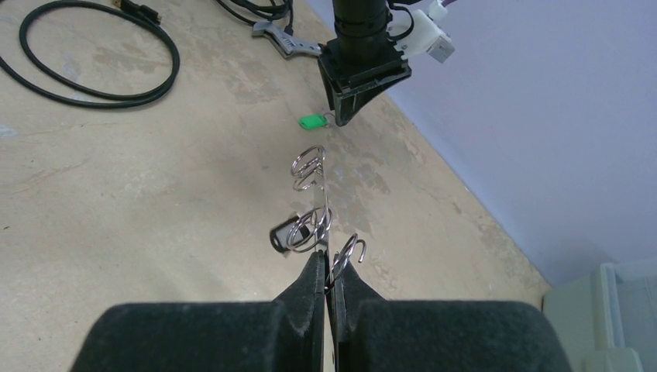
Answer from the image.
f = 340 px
[request] So is pixel column 617, row 95 further from the camera than 0.8 m, would you say?
[reply] No.
[request] Compute the depth of pixel column 1, row 129 in camera coordinates. Use meters.
[reply] Its depth is about 0.281 m.
[request] How far into the scene is pixel column 551, row 169, counting from the camera in meters?
[reply] It's 0.564 m away.
[request] Need to know if pixel column 404, row 215 is further from the camera than pixel column 137, row 259.
[reply] Yes.
